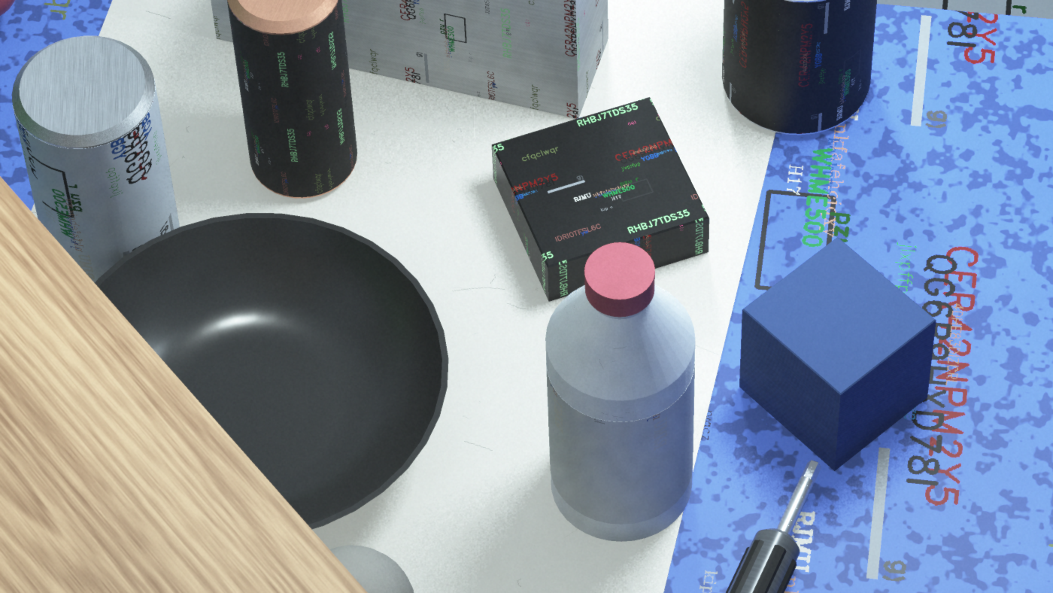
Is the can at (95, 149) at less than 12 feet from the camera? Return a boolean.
True
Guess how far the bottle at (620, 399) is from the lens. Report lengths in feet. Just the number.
5.2
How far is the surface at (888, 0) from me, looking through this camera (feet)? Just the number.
9.0
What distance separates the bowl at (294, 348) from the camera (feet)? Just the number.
5.7
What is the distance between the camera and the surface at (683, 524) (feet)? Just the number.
5.5
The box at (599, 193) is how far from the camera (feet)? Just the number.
5.8
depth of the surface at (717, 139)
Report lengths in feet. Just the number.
5.9
